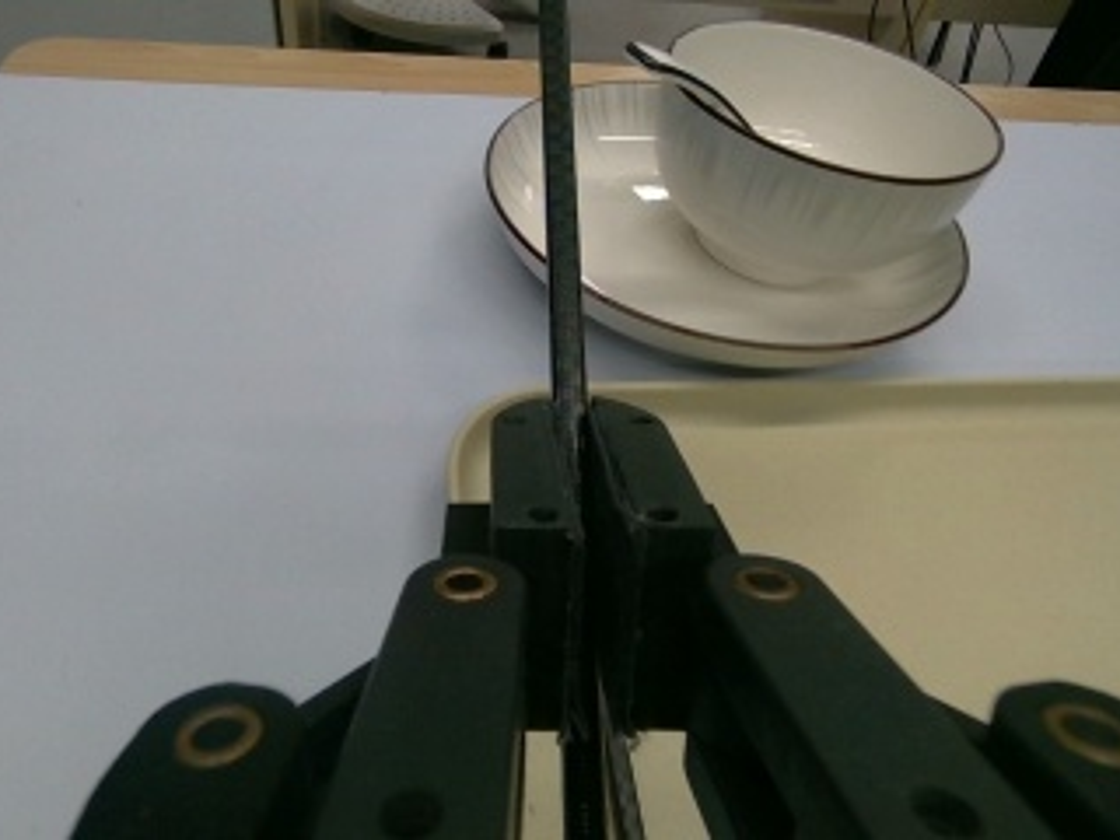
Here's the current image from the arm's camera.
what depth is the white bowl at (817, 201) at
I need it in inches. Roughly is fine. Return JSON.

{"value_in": 9}

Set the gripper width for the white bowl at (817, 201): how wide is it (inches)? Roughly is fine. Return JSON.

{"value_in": 4}

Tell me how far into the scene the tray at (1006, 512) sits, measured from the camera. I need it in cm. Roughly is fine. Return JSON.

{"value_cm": 23}

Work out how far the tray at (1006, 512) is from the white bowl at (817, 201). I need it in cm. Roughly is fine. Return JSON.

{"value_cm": 11}

